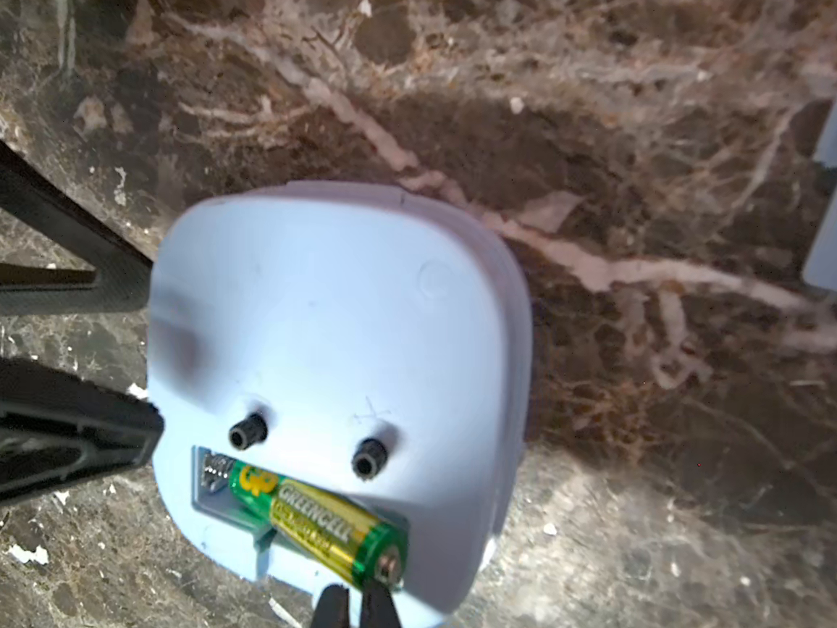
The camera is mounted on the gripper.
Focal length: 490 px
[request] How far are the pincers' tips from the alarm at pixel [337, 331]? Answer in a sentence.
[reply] The alarm at pixel [337, 331] is located 5cm from the end effector's fingertips.
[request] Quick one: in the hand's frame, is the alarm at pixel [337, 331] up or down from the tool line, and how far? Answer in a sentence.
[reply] The up/down offset of the alarm at pixel [337, 331] from the tool axis, in the gripper frame, is 5cm up.
